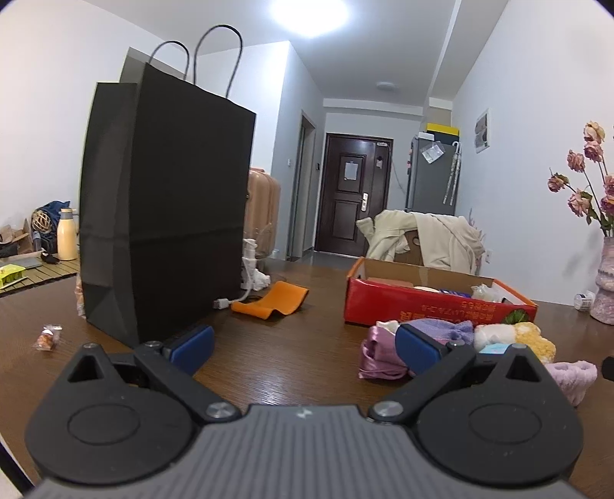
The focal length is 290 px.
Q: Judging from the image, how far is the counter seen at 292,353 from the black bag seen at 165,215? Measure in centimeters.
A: 22.7
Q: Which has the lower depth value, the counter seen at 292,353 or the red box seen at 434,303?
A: counter
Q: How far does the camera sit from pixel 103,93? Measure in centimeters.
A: 25.0
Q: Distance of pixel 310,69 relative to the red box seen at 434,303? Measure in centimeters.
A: 391.4
